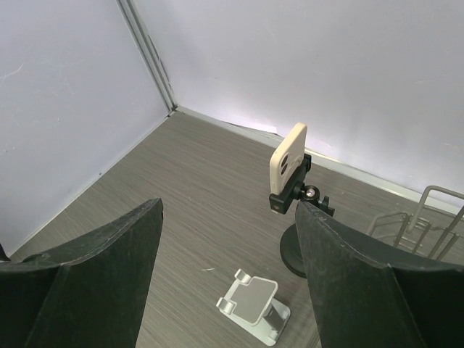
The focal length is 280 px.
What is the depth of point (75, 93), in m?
0.704
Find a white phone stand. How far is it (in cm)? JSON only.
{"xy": [249, 304], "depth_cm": 39.2}
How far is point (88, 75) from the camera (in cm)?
70.8
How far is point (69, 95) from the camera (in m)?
0.695
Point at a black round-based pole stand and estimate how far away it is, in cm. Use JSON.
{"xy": [291, 251], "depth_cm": 51.2}
